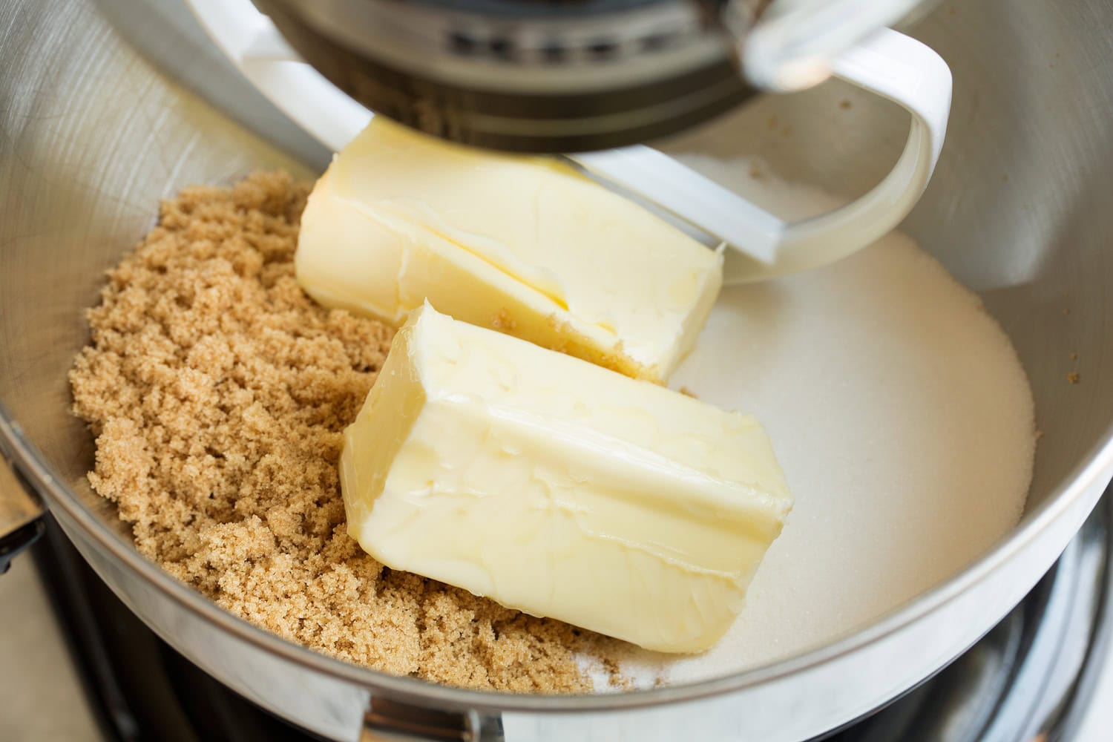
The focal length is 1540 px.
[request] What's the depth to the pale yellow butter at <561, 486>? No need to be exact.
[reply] 27 cm.
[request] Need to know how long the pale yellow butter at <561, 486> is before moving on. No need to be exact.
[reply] 7 cm.
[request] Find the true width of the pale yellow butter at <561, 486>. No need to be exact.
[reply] 4 cm.
